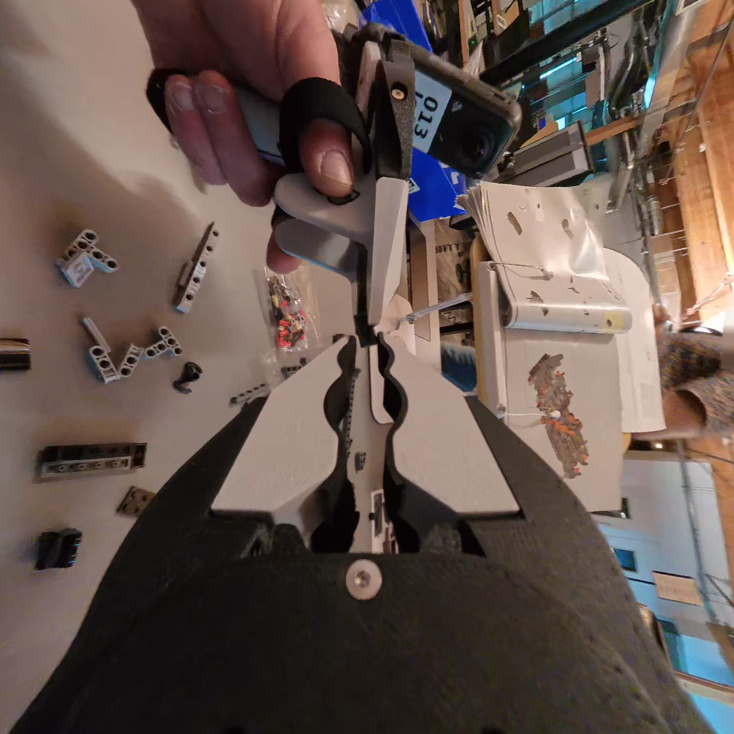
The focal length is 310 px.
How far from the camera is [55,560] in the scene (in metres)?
0.16

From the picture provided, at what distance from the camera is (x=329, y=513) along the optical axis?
2.92 inches

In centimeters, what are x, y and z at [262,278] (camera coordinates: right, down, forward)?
(-10.5, -8.9, 31.0)

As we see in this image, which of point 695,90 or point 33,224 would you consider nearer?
point 33,224

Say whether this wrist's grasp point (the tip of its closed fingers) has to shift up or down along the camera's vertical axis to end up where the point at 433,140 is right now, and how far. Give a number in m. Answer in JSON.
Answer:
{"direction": "up", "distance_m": 0.139}

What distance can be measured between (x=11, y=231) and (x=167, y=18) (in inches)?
5.34

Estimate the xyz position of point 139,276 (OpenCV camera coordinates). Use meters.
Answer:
(-0.161, -0.064, 0.217)

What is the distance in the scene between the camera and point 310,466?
0.237 ft

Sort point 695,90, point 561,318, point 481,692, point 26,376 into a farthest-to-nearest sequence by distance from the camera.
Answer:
1. point 695,90
2. point 561,318
3. point 26,376
4. point 481,692

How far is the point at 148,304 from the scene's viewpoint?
0.22 metres

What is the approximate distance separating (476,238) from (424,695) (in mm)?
481

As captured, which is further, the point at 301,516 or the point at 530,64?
the point at 530,64

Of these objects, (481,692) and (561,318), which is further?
(561,318)

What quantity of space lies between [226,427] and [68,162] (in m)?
0.23

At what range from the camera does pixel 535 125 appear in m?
3.64

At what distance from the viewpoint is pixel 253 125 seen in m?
0.15

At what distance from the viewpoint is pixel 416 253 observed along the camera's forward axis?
677mm

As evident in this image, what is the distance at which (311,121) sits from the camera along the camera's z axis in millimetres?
129

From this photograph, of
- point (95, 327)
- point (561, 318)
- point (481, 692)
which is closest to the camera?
point (481, 692)

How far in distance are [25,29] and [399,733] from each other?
0.34m

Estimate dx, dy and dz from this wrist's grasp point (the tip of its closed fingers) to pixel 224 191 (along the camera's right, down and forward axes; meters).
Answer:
(-0.130, -0.146, 0.129)

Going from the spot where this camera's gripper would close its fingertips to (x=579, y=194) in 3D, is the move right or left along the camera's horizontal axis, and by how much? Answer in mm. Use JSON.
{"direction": "right", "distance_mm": 323}

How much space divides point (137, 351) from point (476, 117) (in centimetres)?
26.4

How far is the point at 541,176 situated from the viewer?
73.5cm

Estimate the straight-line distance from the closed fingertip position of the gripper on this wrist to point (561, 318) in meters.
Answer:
0.36

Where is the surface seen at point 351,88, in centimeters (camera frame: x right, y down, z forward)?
(-0.9, -16.4, 18.1)

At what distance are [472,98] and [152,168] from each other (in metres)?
0.23
